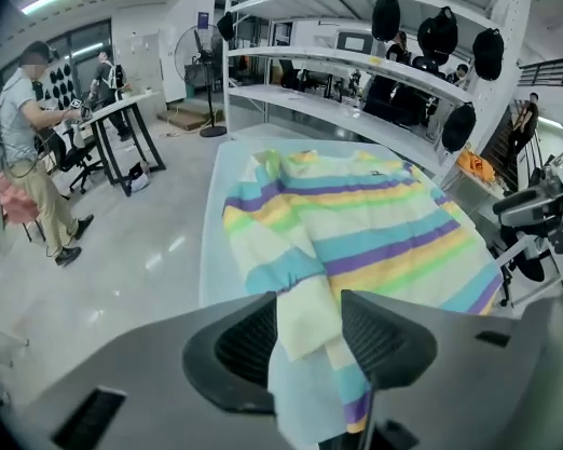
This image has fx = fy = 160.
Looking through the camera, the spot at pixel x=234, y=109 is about 211.1 centimetres away.
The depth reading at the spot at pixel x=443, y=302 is 16.4 centimetres.
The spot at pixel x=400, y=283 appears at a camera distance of 19.2 centimetres.
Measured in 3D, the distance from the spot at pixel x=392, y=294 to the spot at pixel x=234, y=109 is 280.2 centimetres.
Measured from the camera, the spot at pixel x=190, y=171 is 145.5 centimetres away.
